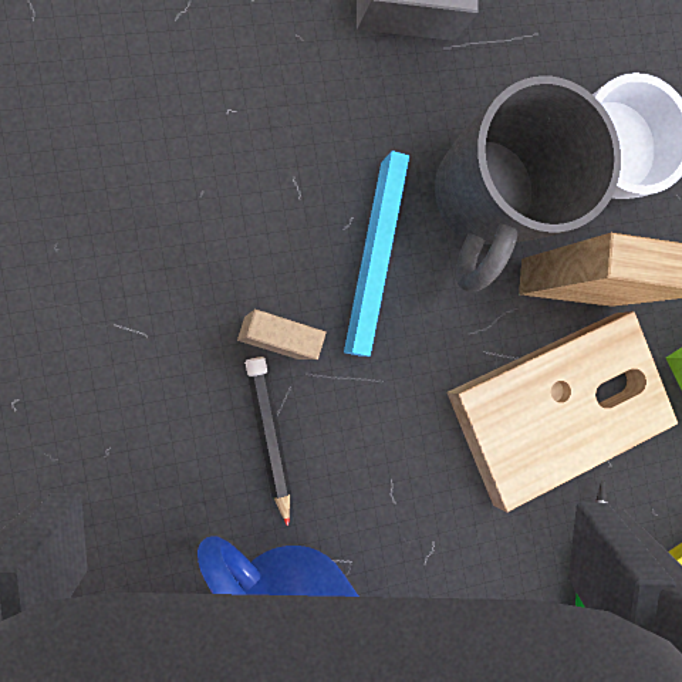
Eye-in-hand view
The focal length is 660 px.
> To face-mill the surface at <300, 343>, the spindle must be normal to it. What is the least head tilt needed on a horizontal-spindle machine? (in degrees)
89
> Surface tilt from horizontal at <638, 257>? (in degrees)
0
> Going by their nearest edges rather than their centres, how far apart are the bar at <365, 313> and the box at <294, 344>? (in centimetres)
2
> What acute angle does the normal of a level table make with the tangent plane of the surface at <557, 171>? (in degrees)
6
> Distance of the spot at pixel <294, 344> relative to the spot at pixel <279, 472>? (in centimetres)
8
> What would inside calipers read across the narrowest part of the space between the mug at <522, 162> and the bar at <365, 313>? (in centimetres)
2
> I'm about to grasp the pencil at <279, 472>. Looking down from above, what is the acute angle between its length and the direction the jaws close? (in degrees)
78
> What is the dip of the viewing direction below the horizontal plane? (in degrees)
77
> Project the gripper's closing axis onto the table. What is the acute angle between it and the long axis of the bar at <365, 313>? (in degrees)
79
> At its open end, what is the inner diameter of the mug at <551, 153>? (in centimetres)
6
